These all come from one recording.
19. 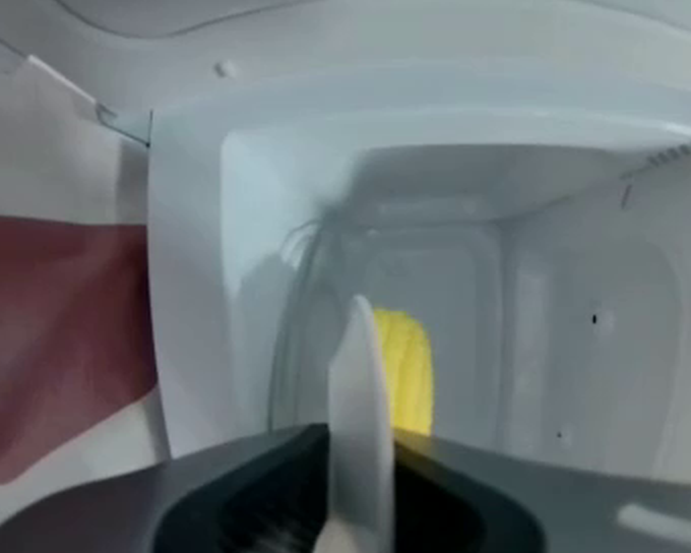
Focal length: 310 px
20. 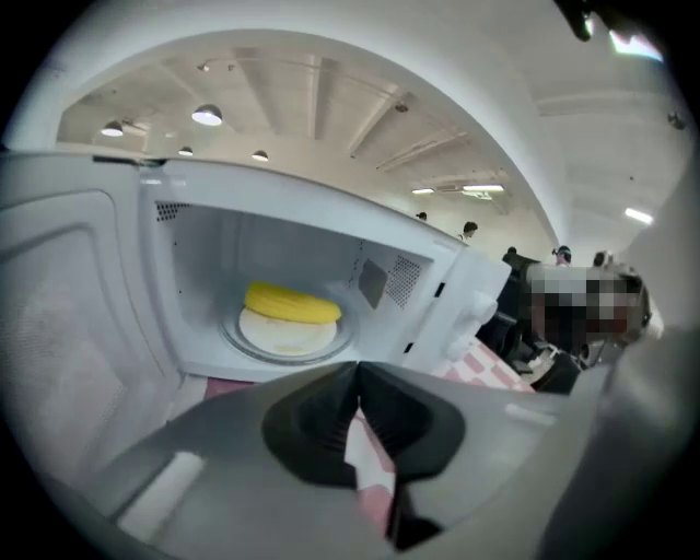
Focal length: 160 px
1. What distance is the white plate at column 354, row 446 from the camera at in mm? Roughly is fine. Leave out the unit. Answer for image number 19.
92
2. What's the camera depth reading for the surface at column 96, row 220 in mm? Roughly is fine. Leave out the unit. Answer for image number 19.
79
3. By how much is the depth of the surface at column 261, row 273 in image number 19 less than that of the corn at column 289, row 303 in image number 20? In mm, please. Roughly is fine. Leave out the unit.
138
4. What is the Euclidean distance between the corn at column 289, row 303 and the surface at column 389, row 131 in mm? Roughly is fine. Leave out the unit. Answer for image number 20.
4838
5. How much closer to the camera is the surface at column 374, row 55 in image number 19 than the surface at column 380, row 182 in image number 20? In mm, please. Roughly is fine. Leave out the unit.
4993
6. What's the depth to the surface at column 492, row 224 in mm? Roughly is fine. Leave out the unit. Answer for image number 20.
3991
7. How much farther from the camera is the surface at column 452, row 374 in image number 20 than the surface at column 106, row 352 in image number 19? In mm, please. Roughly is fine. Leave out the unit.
230
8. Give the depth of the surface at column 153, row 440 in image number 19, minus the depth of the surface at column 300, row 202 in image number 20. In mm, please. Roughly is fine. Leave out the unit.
-22
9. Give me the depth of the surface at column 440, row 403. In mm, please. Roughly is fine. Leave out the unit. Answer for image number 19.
347
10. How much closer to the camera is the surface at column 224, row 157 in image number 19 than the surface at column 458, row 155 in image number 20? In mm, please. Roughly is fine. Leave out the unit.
2895
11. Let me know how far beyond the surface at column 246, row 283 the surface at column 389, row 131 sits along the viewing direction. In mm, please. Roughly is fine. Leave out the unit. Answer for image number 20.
2873
